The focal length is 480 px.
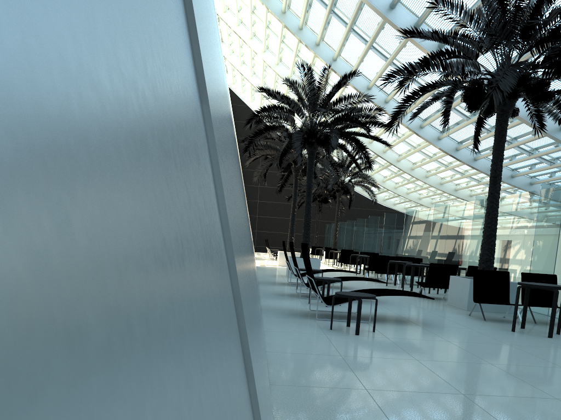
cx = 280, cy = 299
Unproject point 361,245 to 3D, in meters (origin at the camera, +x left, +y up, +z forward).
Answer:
(-4.49, 2.95, 26.56)

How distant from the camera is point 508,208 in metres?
11.6

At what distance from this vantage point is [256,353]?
5.99 feet

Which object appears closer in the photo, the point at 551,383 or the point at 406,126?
the point at 551,383

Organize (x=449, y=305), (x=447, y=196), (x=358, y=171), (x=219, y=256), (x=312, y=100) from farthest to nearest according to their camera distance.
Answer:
(x=447, y=196), (x=358, y=171), (x=312, y=100), (x=449, y=305), (x=219, y=256)

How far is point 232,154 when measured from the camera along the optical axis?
365cm

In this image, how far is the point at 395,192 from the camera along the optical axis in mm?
33531

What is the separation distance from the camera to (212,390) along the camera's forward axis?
0.57 m

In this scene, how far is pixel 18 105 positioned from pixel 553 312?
806cm

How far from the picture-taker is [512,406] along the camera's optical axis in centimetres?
376

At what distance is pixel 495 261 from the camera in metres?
12.1

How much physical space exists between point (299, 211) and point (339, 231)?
8596mm

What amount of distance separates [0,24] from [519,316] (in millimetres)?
9493

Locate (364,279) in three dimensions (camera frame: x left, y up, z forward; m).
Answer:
(-1.80, 0.42, 10.22)

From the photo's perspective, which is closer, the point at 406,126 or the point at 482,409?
the point at 482,409

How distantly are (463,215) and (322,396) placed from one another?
1199 cm

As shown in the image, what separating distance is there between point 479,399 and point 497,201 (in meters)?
7.33

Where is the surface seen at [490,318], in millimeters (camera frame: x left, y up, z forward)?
(-3867, -367, 8815)

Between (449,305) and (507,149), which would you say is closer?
(449,305)

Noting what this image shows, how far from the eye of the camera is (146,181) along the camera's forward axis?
0.37 metres

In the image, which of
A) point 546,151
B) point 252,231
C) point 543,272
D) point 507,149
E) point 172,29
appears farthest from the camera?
point 252,231

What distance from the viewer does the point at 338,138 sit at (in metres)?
15.1

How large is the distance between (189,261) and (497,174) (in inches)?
423
